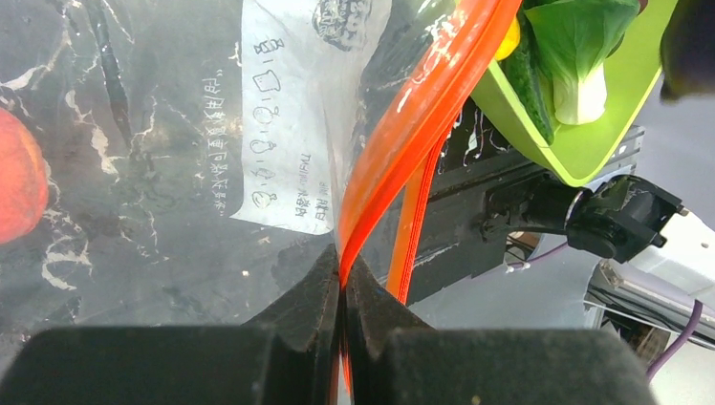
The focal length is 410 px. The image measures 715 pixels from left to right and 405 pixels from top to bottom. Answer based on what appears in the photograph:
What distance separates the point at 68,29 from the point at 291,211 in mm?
187

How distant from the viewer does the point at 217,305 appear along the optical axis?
0.327 metres

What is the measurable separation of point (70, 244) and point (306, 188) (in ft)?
0.549

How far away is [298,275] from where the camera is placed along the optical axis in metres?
0.365

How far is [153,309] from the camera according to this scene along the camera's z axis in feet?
0.971

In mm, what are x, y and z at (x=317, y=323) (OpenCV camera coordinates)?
(-8, 23, 80)

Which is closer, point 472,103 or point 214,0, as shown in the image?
point 214,0

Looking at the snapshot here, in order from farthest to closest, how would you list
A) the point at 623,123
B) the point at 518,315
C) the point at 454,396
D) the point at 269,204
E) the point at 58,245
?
the point at 518,315, the point at 623,123, the point at 269,204, the point at 58,245, the point at 454,396

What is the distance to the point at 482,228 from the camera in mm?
504

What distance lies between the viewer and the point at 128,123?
0.248 meters

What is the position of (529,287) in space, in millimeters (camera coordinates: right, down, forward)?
(261, 131, 632)

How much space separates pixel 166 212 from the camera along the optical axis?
27.9 cm

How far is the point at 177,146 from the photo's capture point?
0.884 feet

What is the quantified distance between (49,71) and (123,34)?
0.044 m

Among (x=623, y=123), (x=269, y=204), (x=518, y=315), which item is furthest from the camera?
(x=518, y=315)

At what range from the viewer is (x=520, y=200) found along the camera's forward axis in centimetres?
52.3

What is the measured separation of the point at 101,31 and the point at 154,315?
0.193 meters

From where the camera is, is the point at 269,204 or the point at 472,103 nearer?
the point at 269,204

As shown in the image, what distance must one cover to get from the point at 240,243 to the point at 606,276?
72.4cm

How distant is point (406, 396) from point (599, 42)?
0.397 meters

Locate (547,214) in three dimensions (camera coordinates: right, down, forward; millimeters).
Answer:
(231, 15, 507)

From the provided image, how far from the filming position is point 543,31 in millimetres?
341

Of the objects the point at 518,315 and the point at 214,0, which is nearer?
the point at 214,0
